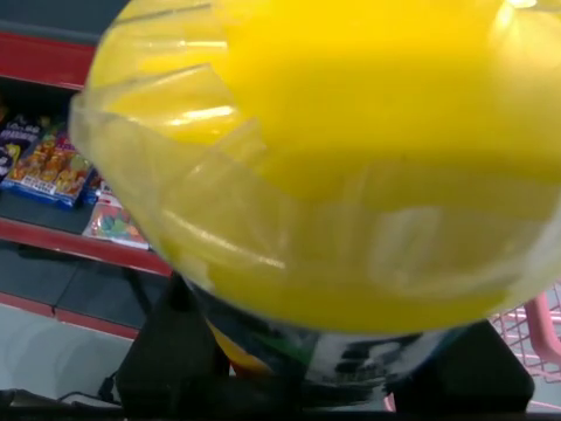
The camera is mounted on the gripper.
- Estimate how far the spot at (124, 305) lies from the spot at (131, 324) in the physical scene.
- 5.7 cm
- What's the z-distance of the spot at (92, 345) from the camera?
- 106.0 cm
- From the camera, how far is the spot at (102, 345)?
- 106.0 cm
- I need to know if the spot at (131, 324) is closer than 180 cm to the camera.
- yep
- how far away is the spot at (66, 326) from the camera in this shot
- 108.0 cm
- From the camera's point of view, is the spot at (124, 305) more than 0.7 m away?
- yep
